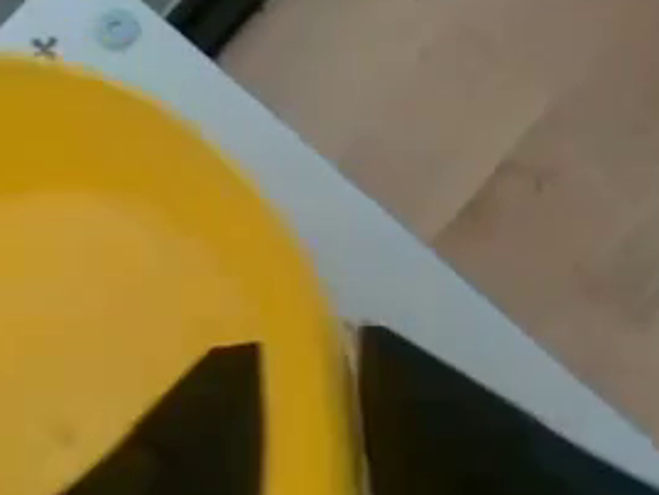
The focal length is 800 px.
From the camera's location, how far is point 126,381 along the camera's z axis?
14.4 cm

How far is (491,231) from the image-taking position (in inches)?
12.11

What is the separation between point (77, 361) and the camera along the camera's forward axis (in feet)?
0.48

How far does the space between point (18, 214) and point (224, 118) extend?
52mm

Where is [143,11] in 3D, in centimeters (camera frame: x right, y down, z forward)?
(-4.3, -5.4, 17.7)

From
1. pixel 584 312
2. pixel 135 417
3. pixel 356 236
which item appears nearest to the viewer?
pixel 135 417

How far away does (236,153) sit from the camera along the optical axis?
0.17m

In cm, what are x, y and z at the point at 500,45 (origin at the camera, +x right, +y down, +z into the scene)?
(6.5, -7.8, 31.4)

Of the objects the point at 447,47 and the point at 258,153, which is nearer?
the point at 258,153

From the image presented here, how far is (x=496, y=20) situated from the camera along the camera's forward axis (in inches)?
12.40

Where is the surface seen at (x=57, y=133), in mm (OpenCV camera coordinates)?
(-46, -19, 129)

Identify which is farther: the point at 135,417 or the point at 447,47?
the point at 447,47

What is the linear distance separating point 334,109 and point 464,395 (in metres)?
0.24

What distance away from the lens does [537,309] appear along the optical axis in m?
0.30

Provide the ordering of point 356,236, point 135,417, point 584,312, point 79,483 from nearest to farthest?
point 79,483 < point 135,417 < point 356,236 < point 584,312

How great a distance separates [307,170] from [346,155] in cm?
13.9

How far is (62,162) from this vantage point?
0.14m

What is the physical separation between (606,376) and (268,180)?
0.18 metres

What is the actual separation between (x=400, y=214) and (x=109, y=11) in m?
0.16

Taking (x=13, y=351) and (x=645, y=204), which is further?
(x=645, y=204)

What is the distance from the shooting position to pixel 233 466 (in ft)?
0.23

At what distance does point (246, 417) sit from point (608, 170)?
0.849 feet

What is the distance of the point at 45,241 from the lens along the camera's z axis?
0.470 ft
